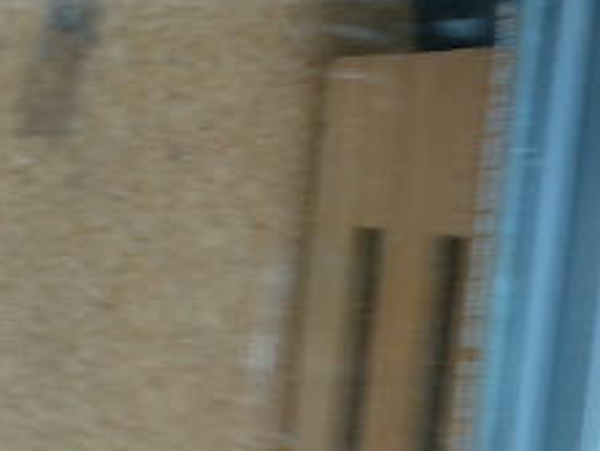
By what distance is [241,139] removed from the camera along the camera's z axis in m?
0.20

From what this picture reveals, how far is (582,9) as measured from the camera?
0.559 ft

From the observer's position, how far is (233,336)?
0.21 metres

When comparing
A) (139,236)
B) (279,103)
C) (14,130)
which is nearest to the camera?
(14,130)

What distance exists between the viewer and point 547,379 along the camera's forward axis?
17.8 cm

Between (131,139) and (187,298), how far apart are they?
40 mm

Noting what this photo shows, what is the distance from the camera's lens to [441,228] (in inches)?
7.66

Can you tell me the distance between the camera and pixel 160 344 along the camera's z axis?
0.624 ft

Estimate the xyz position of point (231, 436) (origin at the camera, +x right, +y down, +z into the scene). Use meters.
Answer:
(-0.017, 0.053, 0.210)

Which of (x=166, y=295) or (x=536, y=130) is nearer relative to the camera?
(x=536, y=130)

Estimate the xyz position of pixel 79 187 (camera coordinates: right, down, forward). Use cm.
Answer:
(-4.4, -0.8, 17.0)

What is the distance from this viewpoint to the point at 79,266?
6.80 inches

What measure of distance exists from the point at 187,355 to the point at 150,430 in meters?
0.02

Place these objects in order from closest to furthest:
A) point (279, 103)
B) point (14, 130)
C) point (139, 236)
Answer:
point (14, 130), point (139, 236), point (279, 103)

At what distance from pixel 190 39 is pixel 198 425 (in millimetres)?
91

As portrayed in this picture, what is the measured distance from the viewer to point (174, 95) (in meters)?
0.18

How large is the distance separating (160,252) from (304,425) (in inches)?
2.60

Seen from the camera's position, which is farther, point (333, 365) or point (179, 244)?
point (333, 365)

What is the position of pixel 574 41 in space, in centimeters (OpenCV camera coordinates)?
(5.7, -3.8, 17.0)

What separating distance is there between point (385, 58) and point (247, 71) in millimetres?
35

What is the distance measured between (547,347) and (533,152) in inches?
1.69

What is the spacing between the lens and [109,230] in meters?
0.18

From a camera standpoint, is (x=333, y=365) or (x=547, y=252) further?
(x=333, y=365)
